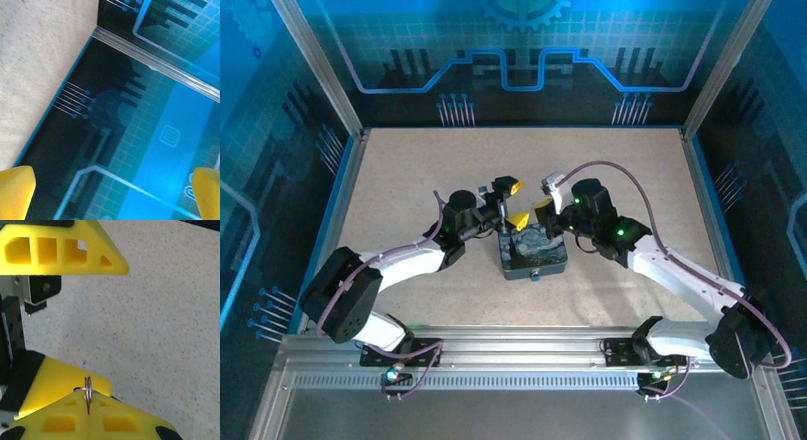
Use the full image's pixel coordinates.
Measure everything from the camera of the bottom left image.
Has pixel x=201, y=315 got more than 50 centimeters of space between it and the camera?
No.
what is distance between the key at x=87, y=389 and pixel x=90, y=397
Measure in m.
Approximately 0.005 meters.
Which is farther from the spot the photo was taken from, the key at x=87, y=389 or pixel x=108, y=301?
Looks like pixel x=108, y=301.
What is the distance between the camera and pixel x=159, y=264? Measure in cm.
Estimated at 45.4 centimeters.
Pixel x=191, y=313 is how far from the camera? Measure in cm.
Close to 37.8 centimeters.
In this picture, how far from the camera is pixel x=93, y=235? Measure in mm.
86 millimeters from the camera.
